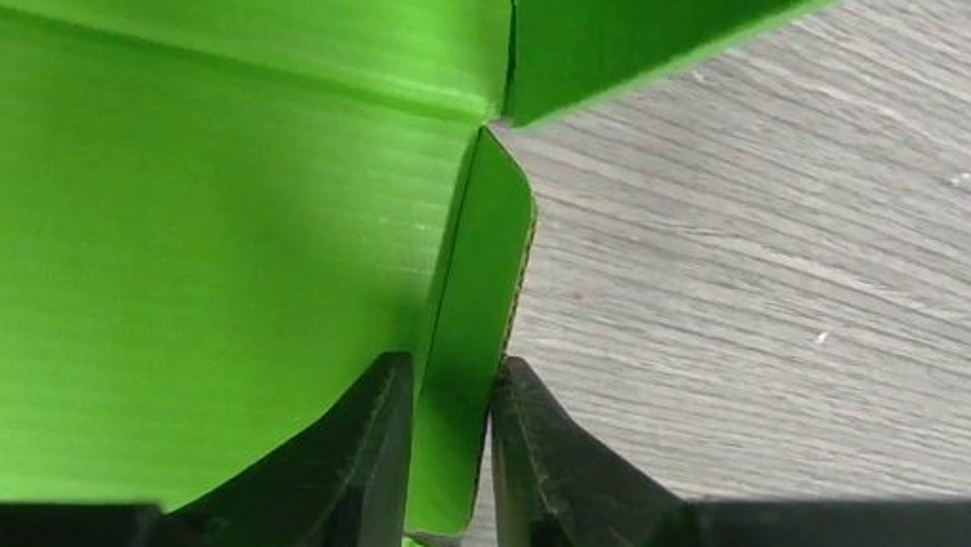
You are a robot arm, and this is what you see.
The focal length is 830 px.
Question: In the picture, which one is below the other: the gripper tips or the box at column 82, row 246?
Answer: the gripper tips

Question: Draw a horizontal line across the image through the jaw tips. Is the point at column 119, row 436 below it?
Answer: yes

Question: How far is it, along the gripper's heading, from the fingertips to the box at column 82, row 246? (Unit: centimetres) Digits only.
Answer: 0.5

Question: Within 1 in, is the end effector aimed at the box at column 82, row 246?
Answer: no

